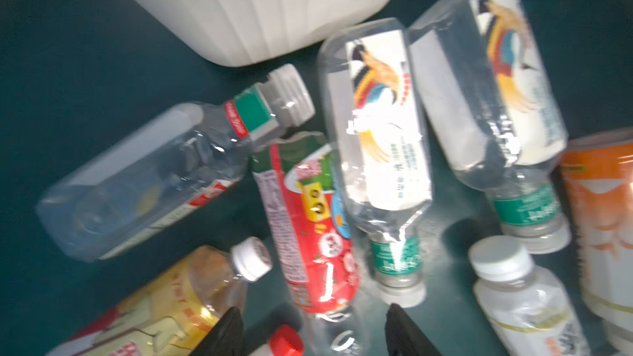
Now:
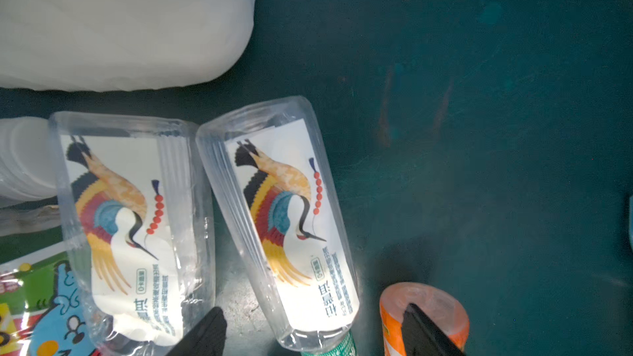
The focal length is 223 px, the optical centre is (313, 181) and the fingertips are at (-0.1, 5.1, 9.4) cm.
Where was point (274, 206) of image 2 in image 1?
[503, 43]
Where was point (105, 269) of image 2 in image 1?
[371, 145]
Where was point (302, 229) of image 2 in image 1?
[522, 61]
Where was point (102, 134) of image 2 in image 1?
[370, 34]
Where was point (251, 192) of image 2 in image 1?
[489, 34]
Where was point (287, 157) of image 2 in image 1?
[505, 3]
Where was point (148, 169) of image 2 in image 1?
[398, 54]
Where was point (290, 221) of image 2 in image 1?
[514, 55]
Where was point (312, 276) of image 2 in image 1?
[534, 101]
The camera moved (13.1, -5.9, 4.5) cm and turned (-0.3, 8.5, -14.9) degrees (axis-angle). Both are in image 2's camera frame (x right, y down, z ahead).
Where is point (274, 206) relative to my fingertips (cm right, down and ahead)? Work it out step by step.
In image 1: (503, 43)
Lens distortion: small
Without the rotation = (503, 43) rotated by (0.3, -8.5, 14.9) degrees = (477, 101)
Parallax in x = 477 − 274 = 203 px
Pixels from centre = 477 − 313 = 164 px
Depth = (focal length × move right − pixels from centre × move ahead) / parallax = (223 × 13.1 − 164 × 4.5) / 203 = (2921.3 − 738) / 203 = 2183.3 / 203 = 10.8 cm
Right of the camera = (x − centre x) × depth / focal length = (274 − 313) × 10.8 / 223 = -1.9 cm
Down from the camera = (y − centre y) × depth / focal length = (206 − 181) × 10.8 / 223 = 1.2 cm
From the fingertips = (right, down, depth) − fingertips = (-1.9, 1.2, 10.8) − (-0.1, 5.1, 9.4) = (-1.8, -3.9, 1.4) cm
Would closing now pinch that exact spot? no
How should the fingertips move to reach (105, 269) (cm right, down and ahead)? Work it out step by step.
In image 1: (371, 145)
Lens distortion: small
Without the rotation = (371, 145) rotated by (0.3, -8.5, 14.9) degrees = (344, 156)
Parallax in x = 344 − 105 = 239 px
Pixels from centre = 344 − 313 = 31 px
Depth = (focal length × move right − pixels from centre × move ahead) / parallax = (223 × 13.1 − 31 × 4.5) / 239 = (2921.3 − 139.5) / 239 = 2781.8 / 239 = 11.6 cm
Right of the camera ≈ -10.9 cm
Down from the camera ≈ 4.2 cm
From the fingertips = (right, down, depth) − fingertips = (-10.9, 4.2, 11.6) − (-0.1, 5.1, 9.4) = (-10.8, -0.9, 2.2) cm
Would closing now pinch that exact spot? no
